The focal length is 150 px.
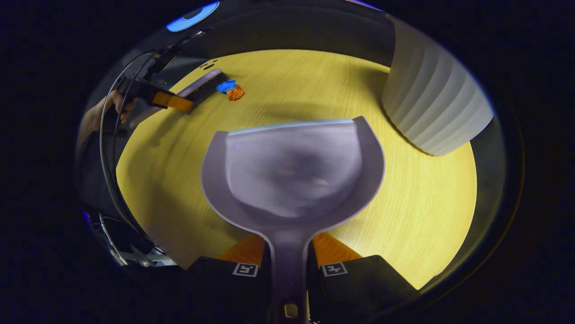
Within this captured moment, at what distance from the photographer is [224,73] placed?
314 mm

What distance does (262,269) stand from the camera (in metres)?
0.066

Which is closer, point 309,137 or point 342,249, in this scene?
point 342,249

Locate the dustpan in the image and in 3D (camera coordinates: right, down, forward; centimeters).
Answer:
(292, 171), at (0.4, 0.7, 15.7)

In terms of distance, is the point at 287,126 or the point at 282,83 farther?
the point at 282,83

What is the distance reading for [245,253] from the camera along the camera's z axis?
84mm

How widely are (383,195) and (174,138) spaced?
38.2cm

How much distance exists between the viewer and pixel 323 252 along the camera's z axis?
8.5 cm

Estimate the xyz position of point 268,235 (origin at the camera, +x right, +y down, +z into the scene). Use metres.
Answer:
(-0.017, 0.067, 0.108)

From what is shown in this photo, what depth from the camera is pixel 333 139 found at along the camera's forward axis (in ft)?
0.525

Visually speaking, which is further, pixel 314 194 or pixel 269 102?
pixel 269 102

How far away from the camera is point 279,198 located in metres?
0.149

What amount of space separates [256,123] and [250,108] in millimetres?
43

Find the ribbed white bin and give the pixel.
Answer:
(427, 108)

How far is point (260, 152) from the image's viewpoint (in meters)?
0.169

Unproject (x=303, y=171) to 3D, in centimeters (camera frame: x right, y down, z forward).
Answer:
(1.7, 0.7, 15.4)

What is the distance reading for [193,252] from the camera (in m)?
0.141

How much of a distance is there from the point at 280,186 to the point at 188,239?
17.5 centimetres

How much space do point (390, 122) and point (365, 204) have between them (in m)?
0.178
